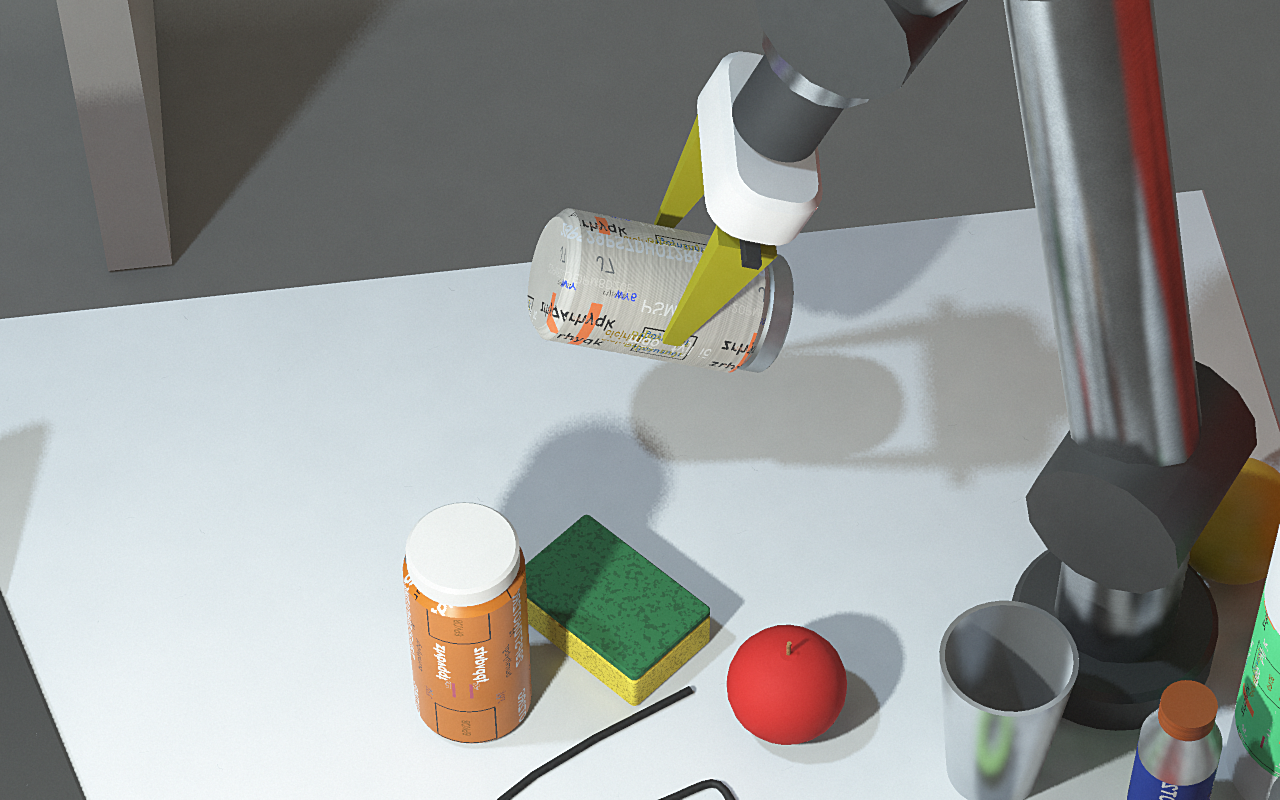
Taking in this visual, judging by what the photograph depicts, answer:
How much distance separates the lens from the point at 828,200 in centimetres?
309.8

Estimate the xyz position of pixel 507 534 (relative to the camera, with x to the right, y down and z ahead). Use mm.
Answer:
(-71, 72, 1832)

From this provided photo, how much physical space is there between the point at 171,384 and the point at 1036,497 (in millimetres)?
567

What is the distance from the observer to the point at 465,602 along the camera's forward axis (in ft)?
5.958

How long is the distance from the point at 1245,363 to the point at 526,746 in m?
0.513

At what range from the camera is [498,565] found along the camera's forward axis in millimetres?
1819

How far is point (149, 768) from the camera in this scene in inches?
75.47

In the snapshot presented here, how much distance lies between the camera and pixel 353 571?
6.562 feet

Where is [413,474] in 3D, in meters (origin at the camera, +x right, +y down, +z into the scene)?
(-0.135, 0.044, 2.044)

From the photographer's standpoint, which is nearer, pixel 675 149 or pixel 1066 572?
pixel 1066 572

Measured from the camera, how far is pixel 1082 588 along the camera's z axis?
188.1 centimetres

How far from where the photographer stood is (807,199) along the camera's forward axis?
181.9 cm

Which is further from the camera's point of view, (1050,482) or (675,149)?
(675,149)

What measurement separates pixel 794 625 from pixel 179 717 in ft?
1.152

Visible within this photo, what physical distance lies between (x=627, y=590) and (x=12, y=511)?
37.4cm

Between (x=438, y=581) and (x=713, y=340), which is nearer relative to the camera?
(x=438, y=581)

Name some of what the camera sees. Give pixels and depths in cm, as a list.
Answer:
- bottle (1178,746): 181.3 cm
- sponge (613,610): 194.3 cm

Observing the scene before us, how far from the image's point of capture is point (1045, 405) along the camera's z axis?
207.5 cm
